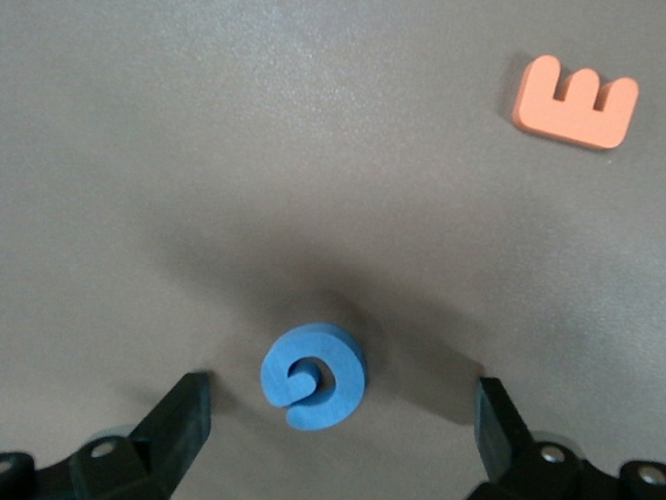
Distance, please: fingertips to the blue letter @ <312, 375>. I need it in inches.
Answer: 1.1
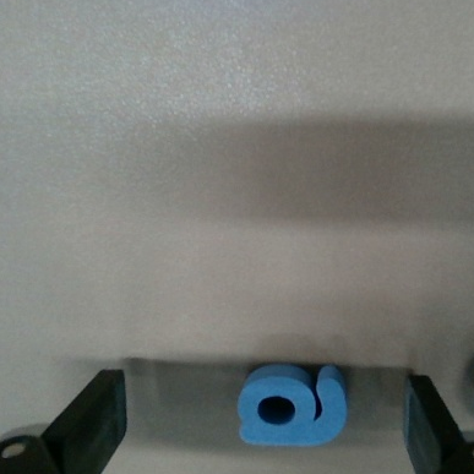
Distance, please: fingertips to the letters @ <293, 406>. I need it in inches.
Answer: 0.7
